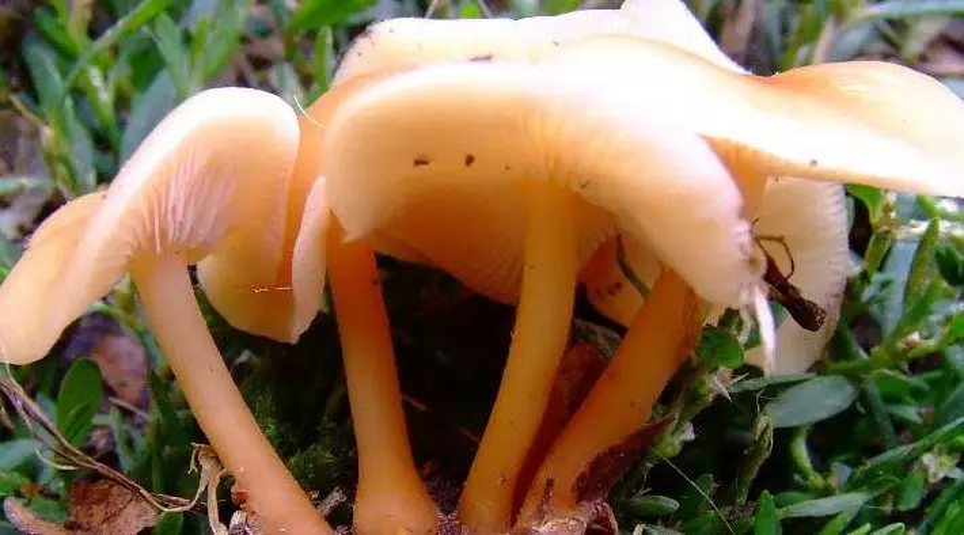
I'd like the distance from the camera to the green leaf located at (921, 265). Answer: Approx. 6.5 in.
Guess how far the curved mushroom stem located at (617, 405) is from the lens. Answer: Approx. 5.8 in.
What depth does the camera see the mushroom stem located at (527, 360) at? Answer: Approx. 5.8 in.
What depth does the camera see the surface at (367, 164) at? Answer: Approx. 5.4 in.
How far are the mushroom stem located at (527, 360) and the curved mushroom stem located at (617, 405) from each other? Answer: Approx. 0.4 in.
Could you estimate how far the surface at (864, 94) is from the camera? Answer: Approx. 5.4 in.
